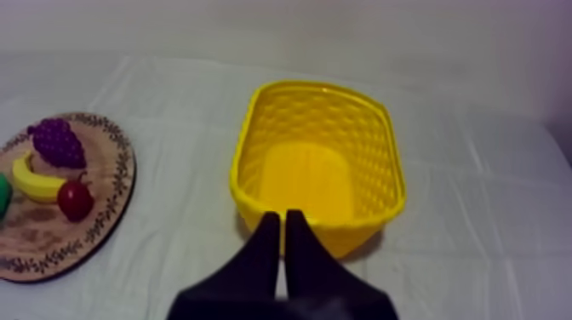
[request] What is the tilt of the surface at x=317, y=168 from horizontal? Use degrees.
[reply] 1°
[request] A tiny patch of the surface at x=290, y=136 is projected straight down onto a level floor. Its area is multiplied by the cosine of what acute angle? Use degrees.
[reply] 75°
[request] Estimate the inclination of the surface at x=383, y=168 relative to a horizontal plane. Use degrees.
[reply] 77°
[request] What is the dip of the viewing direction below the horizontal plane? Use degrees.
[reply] 48°
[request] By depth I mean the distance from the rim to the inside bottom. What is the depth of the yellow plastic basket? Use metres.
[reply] 0.11 m
